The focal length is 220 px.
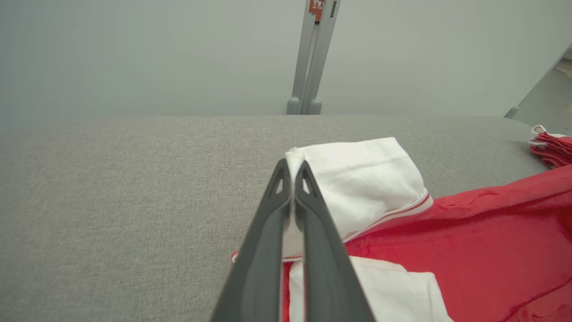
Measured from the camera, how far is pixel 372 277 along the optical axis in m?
0.180

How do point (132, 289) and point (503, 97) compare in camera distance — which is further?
point (503, 97)

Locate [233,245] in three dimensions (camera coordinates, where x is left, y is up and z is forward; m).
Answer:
(0.046, -0.081, 0.190)

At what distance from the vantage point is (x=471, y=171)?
306 mm

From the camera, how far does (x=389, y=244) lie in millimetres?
213

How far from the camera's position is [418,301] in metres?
0.170

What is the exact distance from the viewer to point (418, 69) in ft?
2.198

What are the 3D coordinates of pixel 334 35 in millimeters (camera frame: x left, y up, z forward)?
(-127, 302, 553)

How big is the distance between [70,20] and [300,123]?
53.2cm

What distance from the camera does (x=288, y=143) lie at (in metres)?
0.303

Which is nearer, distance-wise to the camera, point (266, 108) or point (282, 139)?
point (282, 139)

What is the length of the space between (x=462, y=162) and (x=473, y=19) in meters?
0.550

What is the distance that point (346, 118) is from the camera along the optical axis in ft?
1.277

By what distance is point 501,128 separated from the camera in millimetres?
442

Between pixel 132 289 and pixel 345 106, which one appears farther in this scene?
pixel 345 106

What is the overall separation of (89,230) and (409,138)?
42.3cm

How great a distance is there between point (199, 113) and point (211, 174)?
0.452 m

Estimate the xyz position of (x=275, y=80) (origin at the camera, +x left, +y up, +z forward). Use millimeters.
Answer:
(29, 207, 618)

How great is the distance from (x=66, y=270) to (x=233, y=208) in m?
0.138

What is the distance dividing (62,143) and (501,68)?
118.6 centimetres

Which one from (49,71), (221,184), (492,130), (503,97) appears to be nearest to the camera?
(221,184)

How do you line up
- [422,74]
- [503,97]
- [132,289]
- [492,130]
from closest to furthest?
[132,289] < [492,130] < [422,74] < [503,97]

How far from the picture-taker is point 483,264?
8.26 inches
